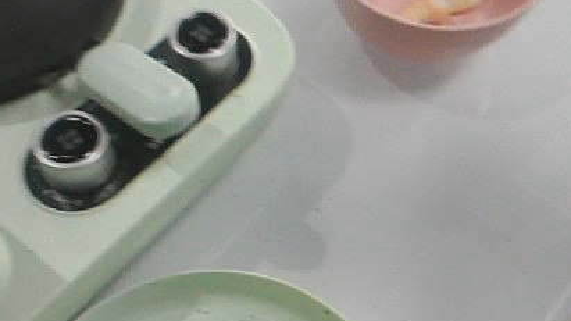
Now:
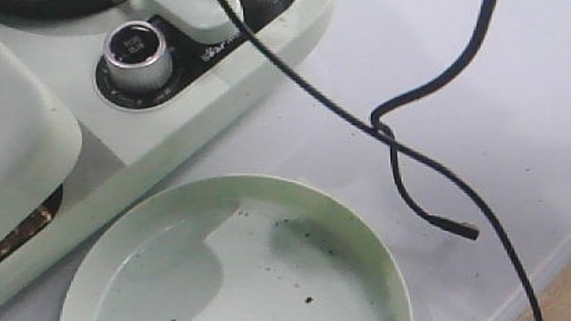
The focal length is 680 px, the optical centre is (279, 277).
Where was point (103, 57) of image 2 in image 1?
[33, 153]
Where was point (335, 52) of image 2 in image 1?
[288, 117]
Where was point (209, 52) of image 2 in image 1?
[157, 141]
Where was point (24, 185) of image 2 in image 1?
out of view
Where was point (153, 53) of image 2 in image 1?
[92, 148]
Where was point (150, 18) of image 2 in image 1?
[86, 103]
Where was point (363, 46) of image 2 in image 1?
[317, 109]
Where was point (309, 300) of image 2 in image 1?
out of view
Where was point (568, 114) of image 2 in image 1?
[540, 176]
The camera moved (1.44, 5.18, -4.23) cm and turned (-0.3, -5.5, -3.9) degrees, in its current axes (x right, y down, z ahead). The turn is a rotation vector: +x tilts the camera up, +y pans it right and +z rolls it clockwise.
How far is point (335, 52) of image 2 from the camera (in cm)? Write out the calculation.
In image 1: (288, 117)
Lens distortion: small
Corrected for the turn = (288, 117) rotated by (0.3, 5.5, 3.9) degrees = (365, 115)
Shift in y = 115 − 52 = 63 px
Pixels from centre = 115 − 277 = -162 px
Depth = (focal length × move down − pixels from centre × move ahead) ÷ shift = (680 × 5.18 − (-162) × (-4.23)) ÷ 63 = (3522.4 − 685.26) ÷ 63 = 2837.14 ÷ 63 = 45.0 cm
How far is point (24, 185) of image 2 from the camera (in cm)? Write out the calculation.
In image 1: out of view, so can't triangulate
Depth ≈ 30.3 cm
